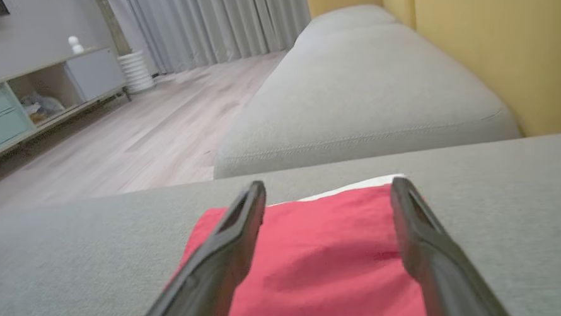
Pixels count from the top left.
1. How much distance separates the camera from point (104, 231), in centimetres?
37.5 cm.
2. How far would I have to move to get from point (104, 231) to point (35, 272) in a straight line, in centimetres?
6.9 cm.
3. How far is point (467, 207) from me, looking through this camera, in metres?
0.240 m.
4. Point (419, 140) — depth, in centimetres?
47.9 cm.
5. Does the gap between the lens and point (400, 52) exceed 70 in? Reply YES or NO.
NO.
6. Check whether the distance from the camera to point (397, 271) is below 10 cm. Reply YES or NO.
NO.
